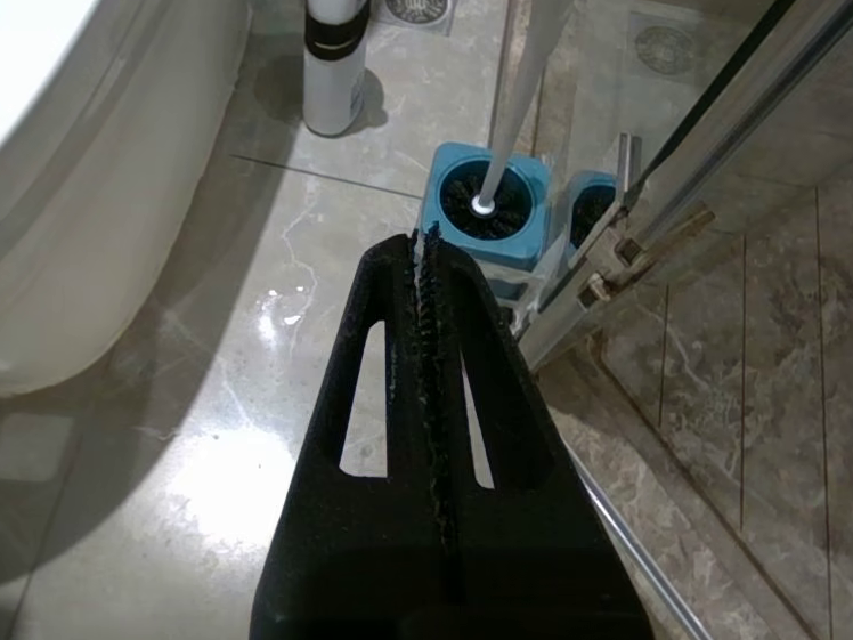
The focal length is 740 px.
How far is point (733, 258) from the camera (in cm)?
78.7
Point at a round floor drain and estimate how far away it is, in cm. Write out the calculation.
Pixel: (416, 0)
Opposite edges: (384, 0), (448, 0)
Span in pixels = 448 - 384 = 64 px
Physical span ≈ 8.3 cm
Distance = focal length * physical span / span in pixels = 740 * 8.3 / 64 = 96.0 cm
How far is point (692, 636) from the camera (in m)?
0.613
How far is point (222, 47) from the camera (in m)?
0.797
